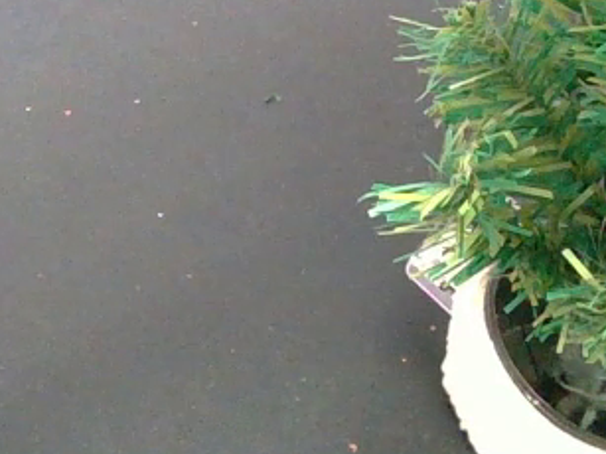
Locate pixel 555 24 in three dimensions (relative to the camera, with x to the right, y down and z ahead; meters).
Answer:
(0.065, -0.053, 0.205)

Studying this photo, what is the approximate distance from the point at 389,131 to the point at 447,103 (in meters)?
0.208

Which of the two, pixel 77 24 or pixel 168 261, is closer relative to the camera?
pixel 168 261

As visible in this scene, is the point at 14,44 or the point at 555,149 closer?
the point at 555,149

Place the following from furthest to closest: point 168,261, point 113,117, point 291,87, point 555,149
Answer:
point 291,87, point 113,117, point 168,261, point 555,149

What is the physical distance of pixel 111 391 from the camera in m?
0.314

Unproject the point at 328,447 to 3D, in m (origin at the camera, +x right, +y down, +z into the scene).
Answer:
(0.010, 0.089, 0.313)

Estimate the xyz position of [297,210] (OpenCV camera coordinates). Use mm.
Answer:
(-3, -8, 380)

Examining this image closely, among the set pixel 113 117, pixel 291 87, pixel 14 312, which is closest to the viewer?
pixel 14 312

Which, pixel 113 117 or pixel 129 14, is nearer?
pixel 113 117

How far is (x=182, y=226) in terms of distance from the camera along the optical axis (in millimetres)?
366

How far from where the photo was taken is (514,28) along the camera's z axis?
0.687 feet

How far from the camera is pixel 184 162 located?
38.9 cm

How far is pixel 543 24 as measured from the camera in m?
0.202

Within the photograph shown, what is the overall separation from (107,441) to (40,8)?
261 mm

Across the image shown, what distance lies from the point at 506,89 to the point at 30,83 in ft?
0.928

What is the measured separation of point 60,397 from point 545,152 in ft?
0.702

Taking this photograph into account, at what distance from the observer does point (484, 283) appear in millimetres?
276

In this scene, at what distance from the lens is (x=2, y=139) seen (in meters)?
0.383

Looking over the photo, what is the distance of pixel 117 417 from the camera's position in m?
0.309

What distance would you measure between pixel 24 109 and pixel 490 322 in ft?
0.848

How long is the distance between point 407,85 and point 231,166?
0.117 metres

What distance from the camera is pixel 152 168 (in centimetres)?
38.4
